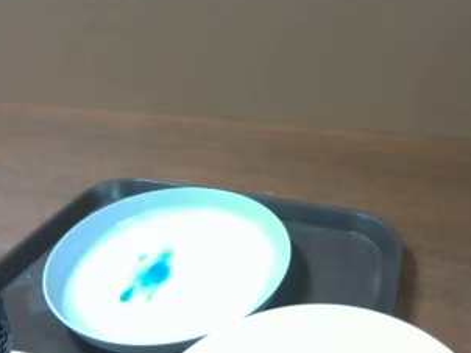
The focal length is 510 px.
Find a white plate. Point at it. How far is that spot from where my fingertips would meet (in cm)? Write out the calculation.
Where the fingertips would meet: at (251, 318), depth ≈ 9.5 cm
White plate: at (169, 264), depth ≈ 39.6 cm
Ahead = object depth - fingertip depth = 39.6 - 9.5 = 30.1 cm
Right of the fingertips ≈ -6.5 cm
Down from the fingertips ≈ 6.9 cm
Distance = sqrt(ahead^2 + right^2 + down^2) = sqrt(30.1^2 + (-6.5)^2 + 6.9^2) = 31.6 cm
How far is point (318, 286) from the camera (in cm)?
37.1
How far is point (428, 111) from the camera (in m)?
0.588
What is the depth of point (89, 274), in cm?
39.0
